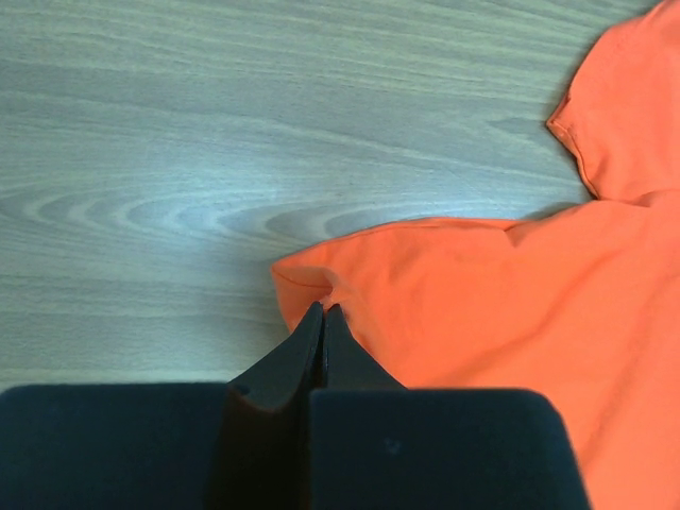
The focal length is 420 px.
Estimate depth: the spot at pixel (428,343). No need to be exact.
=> approximately 27cm
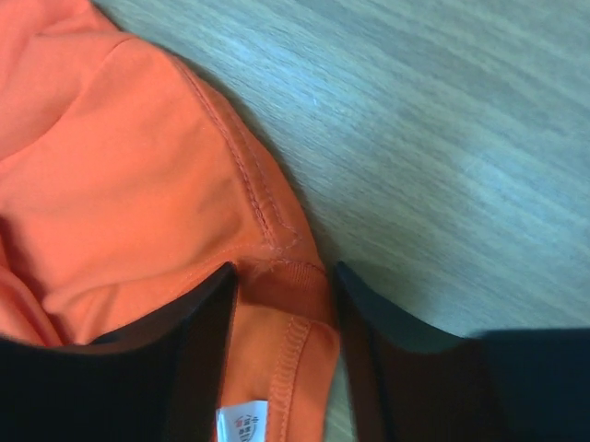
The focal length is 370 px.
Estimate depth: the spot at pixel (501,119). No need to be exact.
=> approximately 12cm
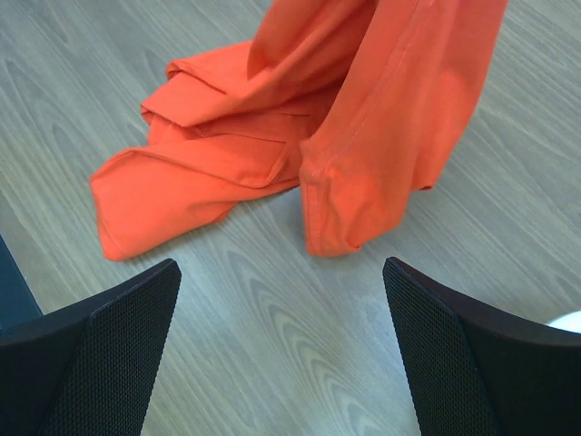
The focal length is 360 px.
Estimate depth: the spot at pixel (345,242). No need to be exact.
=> approximately 29cm
